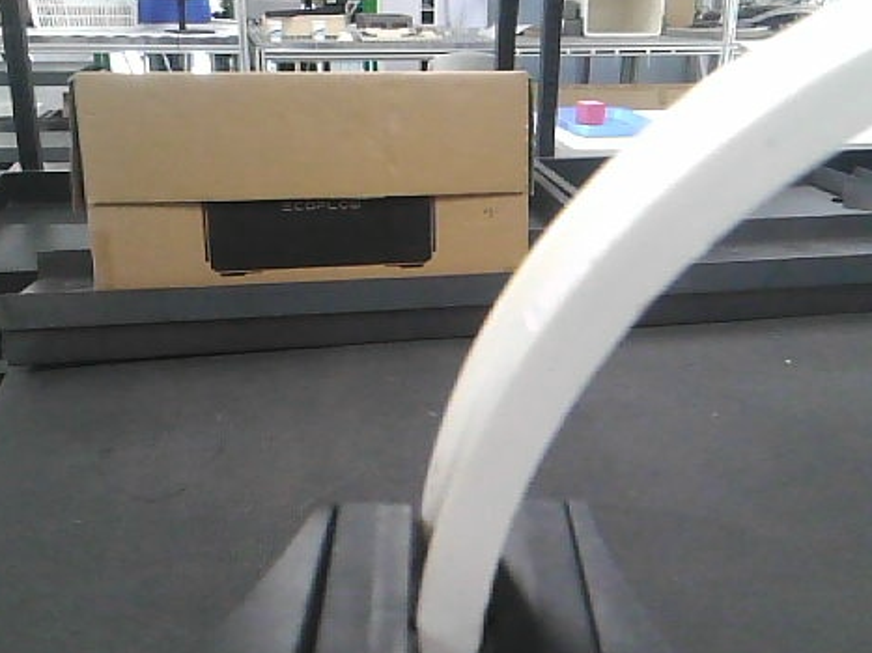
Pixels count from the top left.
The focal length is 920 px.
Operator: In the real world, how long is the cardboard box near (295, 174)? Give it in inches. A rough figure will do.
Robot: 18 in
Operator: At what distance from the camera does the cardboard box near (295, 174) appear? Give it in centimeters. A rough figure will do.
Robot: 93 cm
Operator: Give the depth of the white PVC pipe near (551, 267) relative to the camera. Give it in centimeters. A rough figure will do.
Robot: 8 cm
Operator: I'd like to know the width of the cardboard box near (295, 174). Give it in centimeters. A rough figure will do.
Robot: 21 cm
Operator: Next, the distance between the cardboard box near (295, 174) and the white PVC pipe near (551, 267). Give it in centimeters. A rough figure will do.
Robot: 87 cm
